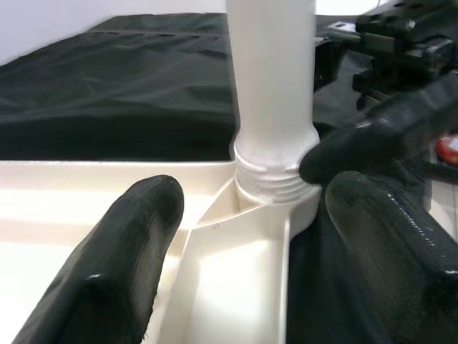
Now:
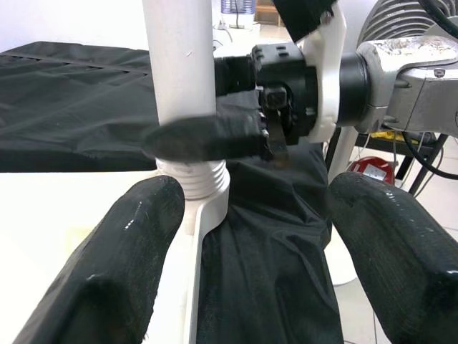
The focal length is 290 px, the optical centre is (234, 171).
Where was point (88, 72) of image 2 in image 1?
[160, 40]
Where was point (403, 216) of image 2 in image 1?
on the gripper
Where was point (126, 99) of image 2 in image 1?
[196, 62]
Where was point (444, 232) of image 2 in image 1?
on the gripper
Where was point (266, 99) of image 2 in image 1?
moved
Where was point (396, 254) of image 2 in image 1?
on the gripper
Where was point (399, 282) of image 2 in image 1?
on the gripper
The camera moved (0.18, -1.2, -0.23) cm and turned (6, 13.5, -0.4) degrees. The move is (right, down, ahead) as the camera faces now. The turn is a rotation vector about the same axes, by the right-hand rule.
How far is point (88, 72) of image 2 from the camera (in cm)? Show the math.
Same point in image 1: (160, 40)
Lens distortion: small
Corrected for the turn = (160, 40) rotated by (-6, -13.5, 0.4) degrees = (87, 64)
Parallax in y = 64 - 72 = -8 px, too small to triangulate
Estimated depth: about 48.0 cm
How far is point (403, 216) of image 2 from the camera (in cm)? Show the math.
Same point in image 1: it moves with the camera, so can't triangulate
Estimated depth: about 6.8 cm
